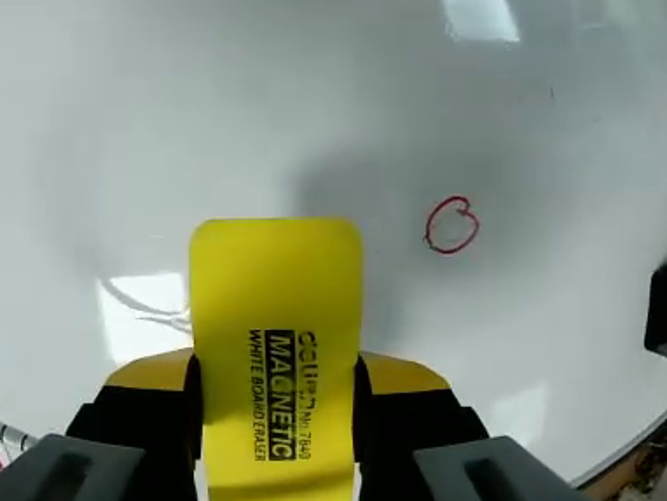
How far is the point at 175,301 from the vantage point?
0.607 ft

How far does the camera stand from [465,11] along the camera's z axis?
0.623ft

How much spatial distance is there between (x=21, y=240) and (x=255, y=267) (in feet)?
0.61

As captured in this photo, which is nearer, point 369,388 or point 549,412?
point 369,388

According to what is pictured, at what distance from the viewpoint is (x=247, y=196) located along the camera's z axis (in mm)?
184

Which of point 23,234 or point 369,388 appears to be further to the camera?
point 23,234

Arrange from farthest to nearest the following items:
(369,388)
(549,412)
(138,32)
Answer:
(549,412) → (138,32) → (369,388)

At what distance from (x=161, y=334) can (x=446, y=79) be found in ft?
0.72

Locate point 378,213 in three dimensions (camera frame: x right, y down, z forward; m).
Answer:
(0.024, -0.019, 0.194)

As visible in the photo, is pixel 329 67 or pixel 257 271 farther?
pixel 329 67

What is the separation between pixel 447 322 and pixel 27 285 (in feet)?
0.84

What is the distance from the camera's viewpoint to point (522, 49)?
19.7 cm

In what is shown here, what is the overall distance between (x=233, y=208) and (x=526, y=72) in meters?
0.20

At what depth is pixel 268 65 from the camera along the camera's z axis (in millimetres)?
179

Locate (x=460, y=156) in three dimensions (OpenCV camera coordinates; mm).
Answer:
(73, -51, 197)

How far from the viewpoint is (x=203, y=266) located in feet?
0.31

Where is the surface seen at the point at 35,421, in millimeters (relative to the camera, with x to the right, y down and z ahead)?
(-204, 137, 180)

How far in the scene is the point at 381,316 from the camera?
199 mm

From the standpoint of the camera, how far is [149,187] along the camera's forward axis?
6.99 inches

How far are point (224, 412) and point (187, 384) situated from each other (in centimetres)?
1.8

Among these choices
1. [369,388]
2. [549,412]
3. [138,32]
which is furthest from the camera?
[549,412]

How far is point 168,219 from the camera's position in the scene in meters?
0.18

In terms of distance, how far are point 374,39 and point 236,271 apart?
0.16m
